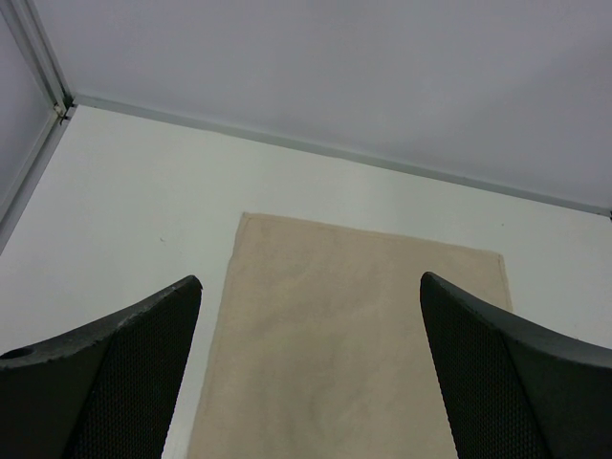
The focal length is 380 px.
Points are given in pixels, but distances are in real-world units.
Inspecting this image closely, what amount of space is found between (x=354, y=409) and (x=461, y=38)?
21.32 inches

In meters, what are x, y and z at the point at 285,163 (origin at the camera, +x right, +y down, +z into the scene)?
(-0.047, -0.125, 0.687)

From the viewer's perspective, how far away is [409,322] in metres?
0.59

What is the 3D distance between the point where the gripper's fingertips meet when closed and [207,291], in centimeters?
42.7

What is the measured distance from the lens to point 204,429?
18.20 inches

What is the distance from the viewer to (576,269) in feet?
2.41

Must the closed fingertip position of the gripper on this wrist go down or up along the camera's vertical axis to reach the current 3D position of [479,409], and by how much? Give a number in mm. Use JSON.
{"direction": "down", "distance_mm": 27}

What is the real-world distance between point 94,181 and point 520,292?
75.2 centimetres

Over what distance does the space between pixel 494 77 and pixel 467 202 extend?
251mm

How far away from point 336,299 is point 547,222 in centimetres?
51.1

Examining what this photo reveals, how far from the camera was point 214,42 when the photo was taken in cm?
55.8

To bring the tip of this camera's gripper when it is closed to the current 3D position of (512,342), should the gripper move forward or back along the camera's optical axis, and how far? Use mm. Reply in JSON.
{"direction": "back", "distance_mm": 69}

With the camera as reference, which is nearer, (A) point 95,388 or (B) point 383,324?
(A) point 95,388

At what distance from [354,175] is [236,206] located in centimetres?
23.3

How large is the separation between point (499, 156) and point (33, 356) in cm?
80.2

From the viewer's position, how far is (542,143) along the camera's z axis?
0.69m

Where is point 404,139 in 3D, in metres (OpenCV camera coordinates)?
(0.175, -0.175, 0.707)

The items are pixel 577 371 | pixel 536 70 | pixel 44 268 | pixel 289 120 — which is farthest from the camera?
pixel 289 120

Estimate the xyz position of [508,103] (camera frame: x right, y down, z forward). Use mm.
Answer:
(328, -213, 619)

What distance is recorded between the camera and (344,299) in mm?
587

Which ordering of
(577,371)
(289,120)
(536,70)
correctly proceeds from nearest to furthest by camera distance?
(577,371)
(536,70)
(289,120)

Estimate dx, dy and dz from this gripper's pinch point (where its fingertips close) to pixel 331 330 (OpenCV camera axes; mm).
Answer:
(32, 129, 409)

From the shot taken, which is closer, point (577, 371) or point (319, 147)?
point (577, 371)

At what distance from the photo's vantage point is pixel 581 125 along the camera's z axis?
647 mm

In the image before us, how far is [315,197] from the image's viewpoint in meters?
0.67

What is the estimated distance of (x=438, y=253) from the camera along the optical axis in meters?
0.67
